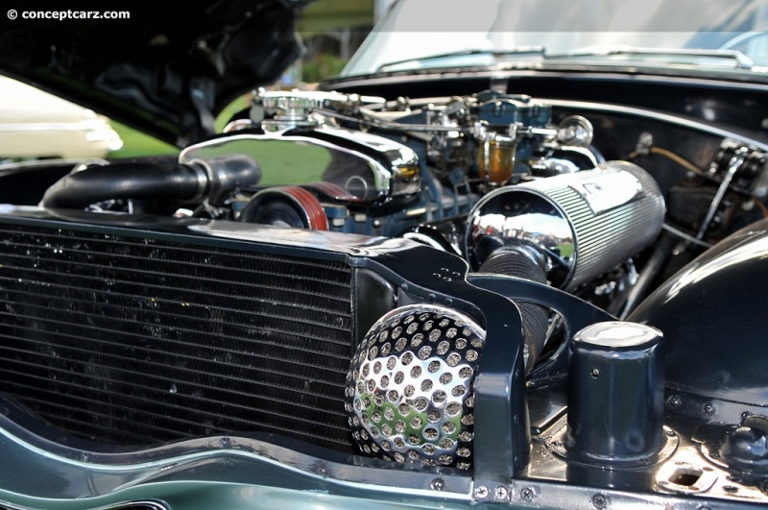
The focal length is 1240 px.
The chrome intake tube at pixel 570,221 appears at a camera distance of 152 centimeters.
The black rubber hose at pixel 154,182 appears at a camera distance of 162 centimeters.
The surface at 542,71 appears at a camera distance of 216 centimeters.
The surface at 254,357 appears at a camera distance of 137 centimeters.
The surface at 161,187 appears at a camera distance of 163 centimeters.
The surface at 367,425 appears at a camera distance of 124 centimeters.
